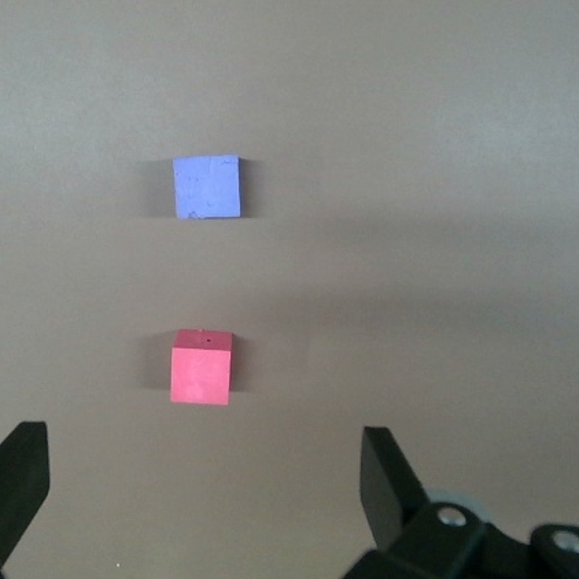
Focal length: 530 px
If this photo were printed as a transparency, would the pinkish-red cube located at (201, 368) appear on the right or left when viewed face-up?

left

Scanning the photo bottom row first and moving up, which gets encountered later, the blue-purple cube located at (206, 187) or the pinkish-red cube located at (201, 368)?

the blue-purple cube

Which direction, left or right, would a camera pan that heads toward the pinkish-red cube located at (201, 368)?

left

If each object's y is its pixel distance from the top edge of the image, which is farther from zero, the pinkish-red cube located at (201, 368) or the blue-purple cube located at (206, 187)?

the pinkish-red cube

